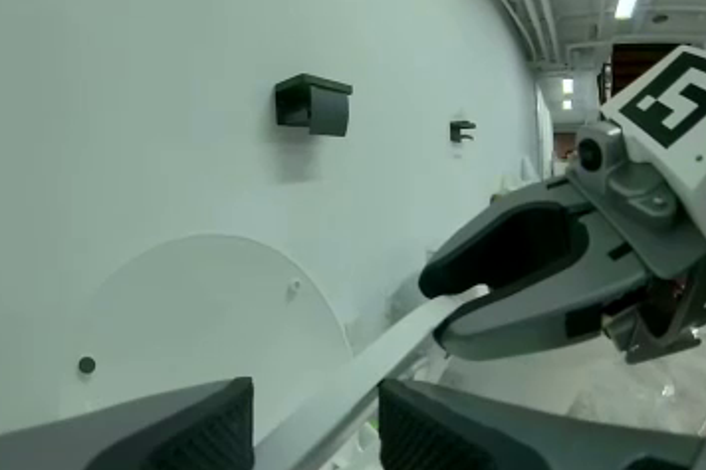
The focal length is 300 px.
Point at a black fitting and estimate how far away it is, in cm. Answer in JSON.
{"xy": [310, 102], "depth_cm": 63.6}
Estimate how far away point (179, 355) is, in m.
0.291
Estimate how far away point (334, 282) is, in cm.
90.2
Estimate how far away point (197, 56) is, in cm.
53.7
